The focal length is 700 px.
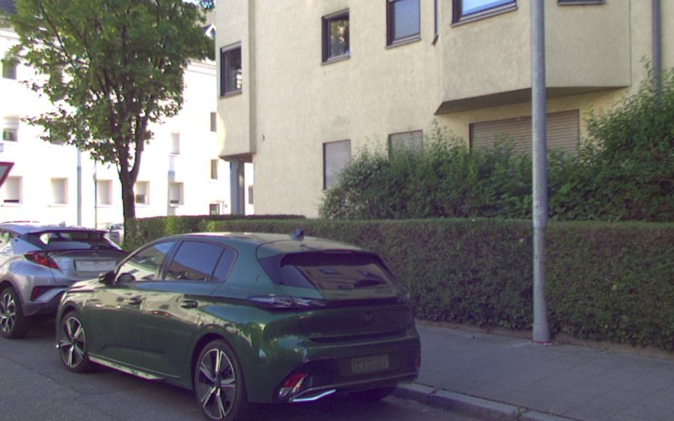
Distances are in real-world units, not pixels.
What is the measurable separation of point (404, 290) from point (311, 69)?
34.6 ft

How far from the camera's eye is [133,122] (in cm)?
2118

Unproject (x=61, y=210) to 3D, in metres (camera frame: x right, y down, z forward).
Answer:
(-14.67, -0.02, 36.34)

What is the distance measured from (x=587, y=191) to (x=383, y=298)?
4.53 metres

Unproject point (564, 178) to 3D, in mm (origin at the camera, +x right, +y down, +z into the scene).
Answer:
(2961, -407, 9274)

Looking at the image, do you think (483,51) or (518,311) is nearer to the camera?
(518,311)

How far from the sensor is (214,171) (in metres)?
45.9

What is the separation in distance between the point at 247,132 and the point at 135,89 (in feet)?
14.2

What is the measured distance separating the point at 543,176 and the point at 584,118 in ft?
11.5

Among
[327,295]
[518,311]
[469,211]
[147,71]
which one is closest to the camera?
[327,295]

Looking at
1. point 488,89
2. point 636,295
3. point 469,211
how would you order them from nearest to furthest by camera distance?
1. point 636,295
2. point 469,211
3. point 488,89

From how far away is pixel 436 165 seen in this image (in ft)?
35.0

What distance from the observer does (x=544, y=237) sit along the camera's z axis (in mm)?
7863

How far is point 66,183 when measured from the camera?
3674cm

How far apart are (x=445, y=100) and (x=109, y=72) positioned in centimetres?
1062

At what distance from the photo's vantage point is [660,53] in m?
10.00

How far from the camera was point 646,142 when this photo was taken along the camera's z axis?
26.6 ft

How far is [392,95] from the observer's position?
45.1ft

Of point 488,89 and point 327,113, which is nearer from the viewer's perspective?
point 488,89

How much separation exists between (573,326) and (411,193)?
144 inches

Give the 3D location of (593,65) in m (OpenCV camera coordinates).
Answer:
(3.72, -2.06, 10.38)

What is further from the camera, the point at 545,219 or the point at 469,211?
the point at 469,211

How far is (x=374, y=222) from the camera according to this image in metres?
10.1
